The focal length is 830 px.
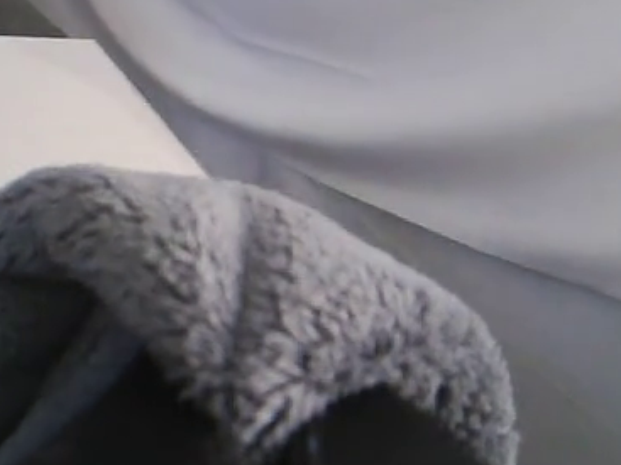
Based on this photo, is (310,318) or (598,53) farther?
(598,53)

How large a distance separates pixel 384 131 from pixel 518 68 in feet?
0.74

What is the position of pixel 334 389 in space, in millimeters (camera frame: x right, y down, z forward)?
(2, 15, 85)

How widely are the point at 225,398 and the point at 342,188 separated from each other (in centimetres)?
128.6

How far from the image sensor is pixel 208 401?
0.265 feet

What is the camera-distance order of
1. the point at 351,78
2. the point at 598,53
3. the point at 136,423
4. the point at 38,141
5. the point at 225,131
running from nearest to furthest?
the point at 136,423, the point at 38,141, the point at 598,53, the point at 351,78, the point at 225,131

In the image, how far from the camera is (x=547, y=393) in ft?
3.86

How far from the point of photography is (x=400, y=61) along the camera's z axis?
124.2cm

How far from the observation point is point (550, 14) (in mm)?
1079

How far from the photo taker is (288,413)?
0.08m

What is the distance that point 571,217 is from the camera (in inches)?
43.79

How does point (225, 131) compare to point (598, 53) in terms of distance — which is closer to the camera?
point (598, 53)

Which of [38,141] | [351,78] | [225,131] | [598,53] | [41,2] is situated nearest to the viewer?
[38,141]

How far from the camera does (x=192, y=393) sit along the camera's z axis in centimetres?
8.2

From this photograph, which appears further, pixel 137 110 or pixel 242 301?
pixel 137 110

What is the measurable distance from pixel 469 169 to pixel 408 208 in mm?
123

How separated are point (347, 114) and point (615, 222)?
427 mm

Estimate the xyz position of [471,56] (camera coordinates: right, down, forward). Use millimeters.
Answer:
(222, -244, 1162)

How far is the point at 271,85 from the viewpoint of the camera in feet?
4.66

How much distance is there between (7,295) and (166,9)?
1.57 m

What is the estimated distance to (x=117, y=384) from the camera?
86 millimetres

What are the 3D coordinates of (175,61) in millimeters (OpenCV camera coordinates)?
(-262, -331, 1584)

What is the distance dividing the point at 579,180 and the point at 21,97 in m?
0.70
